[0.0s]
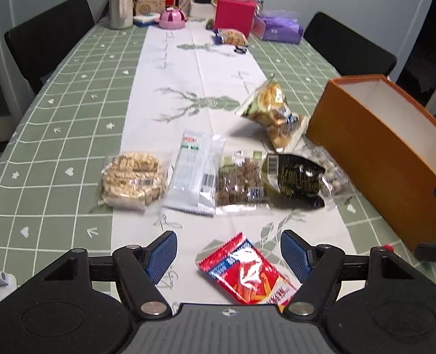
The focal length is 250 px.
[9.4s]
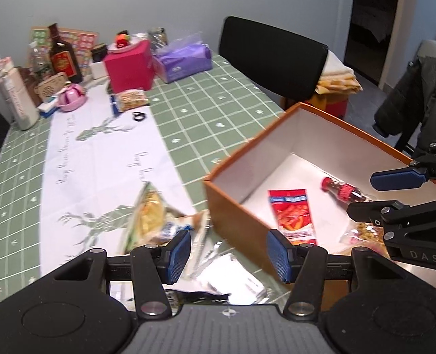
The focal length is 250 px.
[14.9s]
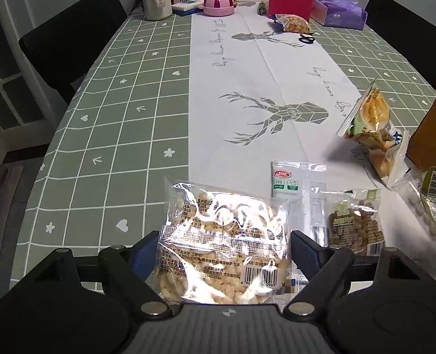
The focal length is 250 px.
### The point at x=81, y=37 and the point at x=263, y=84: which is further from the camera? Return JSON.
{"result": "point at x=81, y=37"}

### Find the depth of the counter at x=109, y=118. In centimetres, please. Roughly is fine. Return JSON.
{"result_cm": 35}

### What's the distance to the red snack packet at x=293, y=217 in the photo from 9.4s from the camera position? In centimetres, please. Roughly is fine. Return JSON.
{"result_cm": 35}

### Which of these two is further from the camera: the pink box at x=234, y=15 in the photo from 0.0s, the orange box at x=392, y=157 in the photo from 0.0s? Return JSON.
{"result": "pink box"}

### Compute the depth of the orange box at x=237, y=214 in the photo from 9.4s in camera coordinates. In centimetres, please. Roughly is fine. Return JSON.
{"result_cm": 26}

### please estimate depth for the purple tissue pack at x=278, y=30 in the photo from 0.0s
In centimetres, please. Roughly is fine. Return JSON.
{"result_cm": 69}

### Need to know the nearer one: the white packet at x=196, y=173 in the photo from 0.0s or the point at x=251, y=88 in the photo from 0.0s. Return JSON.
{"result": "white packet at x=196, y=173 in the photo from 0.0s"}

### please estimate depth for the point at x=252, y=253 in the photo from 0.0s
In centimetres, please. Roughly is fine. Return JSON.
{"result_cm": 26}

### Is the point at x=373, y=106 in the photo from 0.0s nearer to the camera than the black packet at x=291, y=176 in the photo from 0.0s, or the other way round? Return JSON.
{"result": "black packet at x=291, y=176 in the photo from 0.0s"}

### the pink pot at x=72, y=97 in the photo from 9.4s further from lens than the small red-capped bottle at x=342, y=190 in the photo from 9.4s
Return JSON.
{"result": true}

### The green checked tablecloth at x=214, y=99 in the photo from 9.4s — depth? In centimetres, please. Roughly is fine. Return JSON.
{"result_cm": 59}

